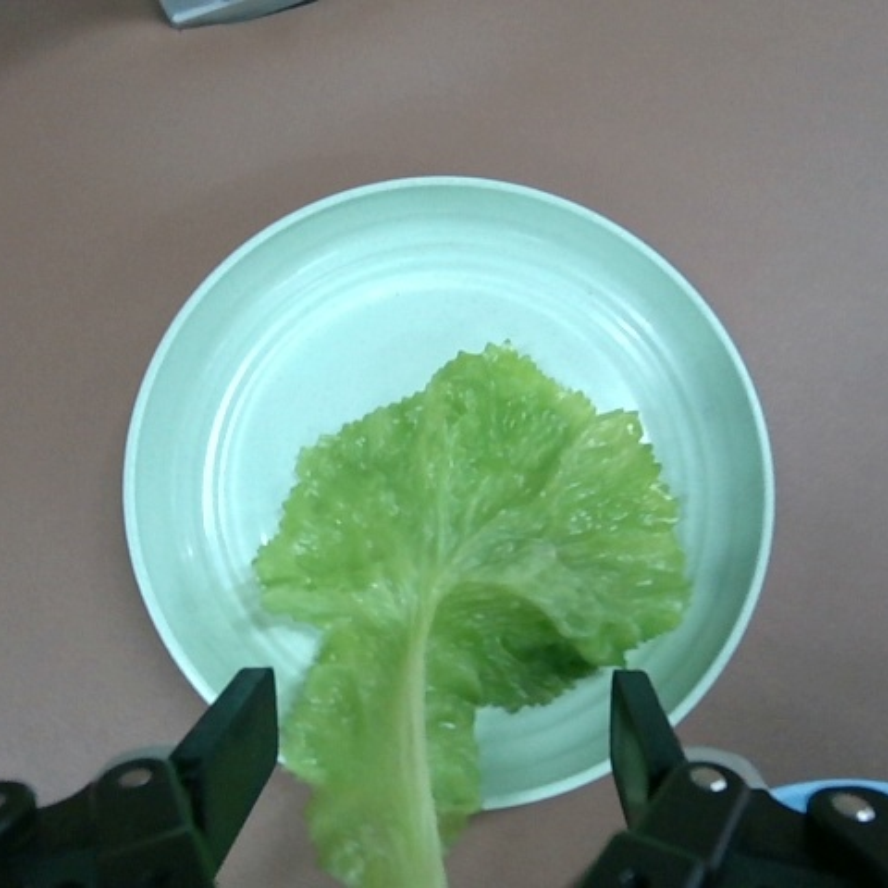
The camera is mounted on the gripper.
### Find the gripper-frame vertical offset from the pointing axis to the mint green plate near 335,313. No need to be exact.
up 10 centimeters

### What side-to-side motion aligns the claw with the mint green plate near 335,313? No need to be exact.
left 4 centimeters

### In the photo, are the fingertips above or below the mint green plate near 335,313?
below

